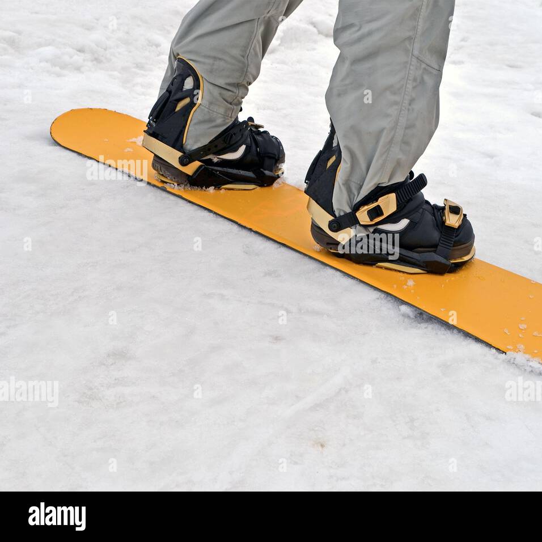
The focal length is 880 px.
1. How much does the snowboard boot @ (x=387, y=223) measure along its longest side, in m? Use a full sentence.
The overall length of the snowboard boot @ (x=387, y=223) works out to 0.34 m.
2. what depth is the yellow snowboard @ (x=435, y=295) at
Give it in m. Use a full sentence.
Measured from the camera, the yellow snowboard @ (x=435, y=295) is 1.62 m away.
